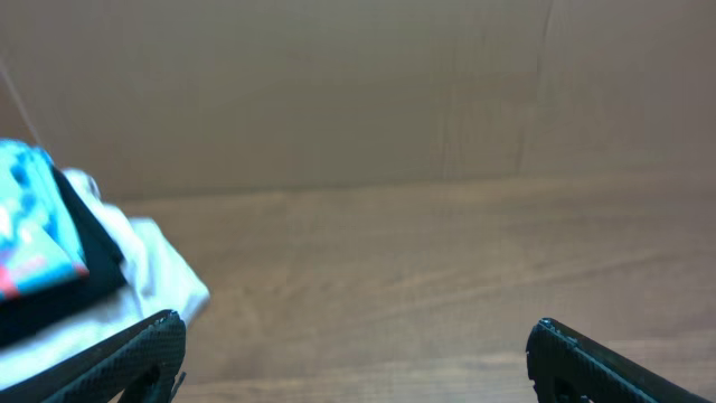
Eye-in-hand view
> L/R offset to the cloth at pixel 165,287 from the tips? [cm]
20.0 centimetres left.
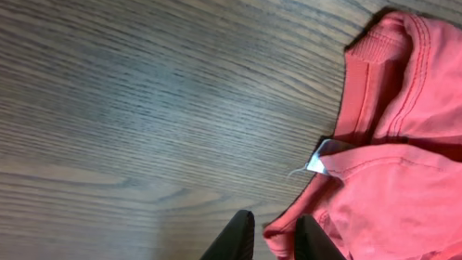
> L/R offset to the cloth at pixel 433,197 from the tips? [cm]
12.8 centimetres right.
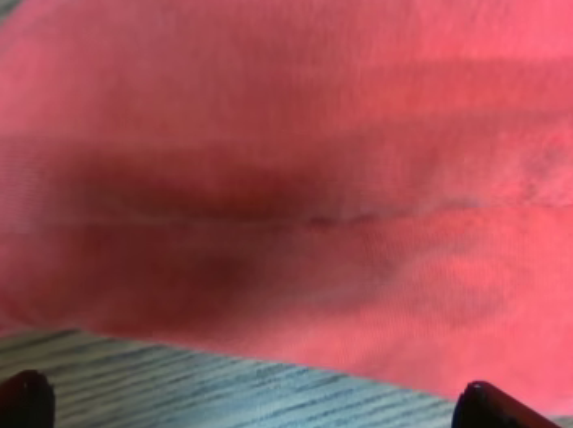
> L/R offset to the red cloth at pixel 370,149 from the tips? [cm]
2.9 centimetres right.
